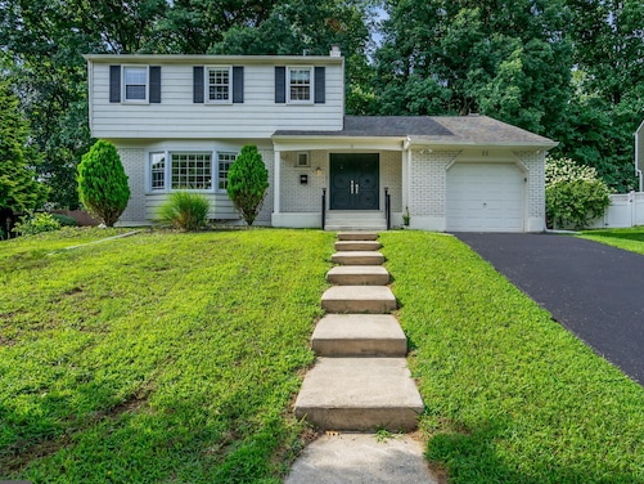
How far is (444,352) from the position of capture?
10.7ft

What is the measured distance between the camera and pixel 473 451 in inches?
85.0

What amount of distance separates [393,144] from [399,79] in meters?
10.4

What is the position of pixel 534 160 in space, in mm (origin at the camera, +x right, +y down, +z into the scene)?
(5920, -2276, 10563)

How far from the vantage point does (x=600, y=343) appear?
3.42m

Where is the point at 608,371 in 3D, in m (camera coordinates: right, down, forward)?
(2.22, 1.00, 2.91)

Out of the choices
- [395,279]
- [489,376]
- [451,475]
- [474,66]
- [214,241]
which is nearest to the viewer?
[451,475]

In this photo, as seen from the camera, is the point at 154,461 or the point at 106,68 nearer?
the point at 154,461

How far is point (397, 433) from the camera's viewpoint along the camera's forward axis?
8.08 feet

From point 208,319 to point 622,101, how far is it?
77.7ft

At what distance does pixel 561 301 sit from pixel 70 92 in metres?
22.9

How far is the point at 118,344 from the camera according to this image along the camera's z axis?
355cm

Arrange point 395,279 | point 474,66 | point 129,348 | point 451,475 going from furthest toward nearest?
point 474,66 → point 395,279 → point 129,348 → point 451,475

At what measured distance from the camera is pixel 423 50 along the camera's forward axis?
1876 cm

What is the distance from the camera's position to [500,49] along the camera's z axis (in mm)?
16914

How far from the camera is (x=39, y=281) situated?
17.2ft

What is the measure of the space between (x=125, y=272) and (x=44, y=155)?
14.6 m

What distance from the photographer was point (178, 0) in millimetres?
19075

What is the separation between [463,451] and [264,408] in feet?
4.11

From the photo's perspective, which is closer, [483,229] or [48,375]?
[48,375]

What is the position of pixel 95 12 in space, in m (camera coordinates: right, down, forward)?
(-9.96, -10.20, 18.37)

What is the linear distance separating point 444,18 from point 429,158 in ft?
39.4

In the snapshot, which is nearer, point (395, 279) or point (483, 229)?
point (395, 279)
